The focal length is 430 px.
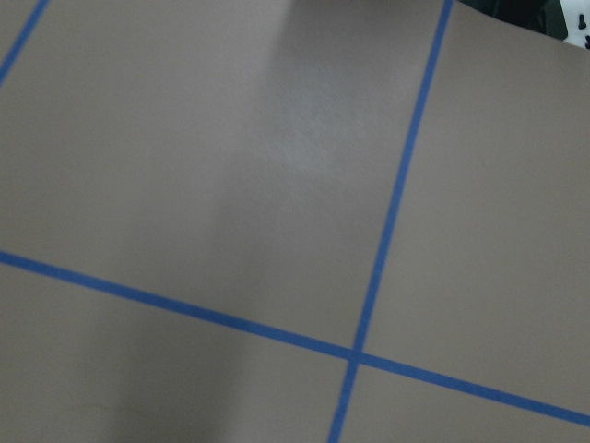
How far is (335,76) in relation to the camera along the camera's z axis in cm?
43.1

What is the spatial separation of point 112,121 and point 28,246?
0.13 m

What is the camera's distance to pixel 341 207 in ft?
1.32

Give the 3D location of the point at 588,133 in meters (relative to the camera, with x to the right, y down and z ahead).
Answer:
(0.313, -0.092, 0.452)

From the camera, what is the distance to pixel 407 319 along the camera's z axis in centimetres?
38.5

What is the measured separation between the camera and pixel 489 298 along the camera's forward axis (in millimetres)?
399

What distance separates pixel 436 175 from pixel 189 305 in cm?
26.4

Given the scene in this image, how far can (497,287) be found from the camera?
0.40 m

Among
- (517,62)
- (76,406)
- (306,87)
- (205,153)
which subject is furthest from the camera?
(517,62)

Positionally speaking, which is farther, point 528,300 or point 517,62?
point 517,62

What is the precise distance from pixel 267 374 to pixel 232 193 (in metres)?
0.16

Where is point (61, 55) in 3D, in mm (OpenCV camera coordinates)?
(-221, -155, 400)

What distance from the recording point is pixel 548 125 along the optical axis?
0.45 m

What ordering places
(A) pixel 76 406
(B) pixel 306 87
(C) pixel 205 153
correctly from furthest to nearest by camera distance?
(B) pixel 306 87 > (C) pixel 205 153 > (A) pixel 76 406

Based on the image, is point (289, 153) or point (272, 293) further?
point (289, 153)

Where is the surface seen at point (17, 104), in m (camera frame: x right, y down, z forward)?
(-0.253, -0.105, 0.385)

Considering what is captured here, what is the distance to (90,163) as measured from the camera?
0.38 m

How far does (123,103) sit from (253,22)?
0.505ft

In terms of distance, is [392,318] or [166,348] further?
[392,318]

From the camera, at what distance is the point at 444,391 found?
37.6 cm

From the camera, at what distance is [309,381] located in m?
0.36

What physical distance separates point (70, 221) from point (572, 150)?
0.50 metres
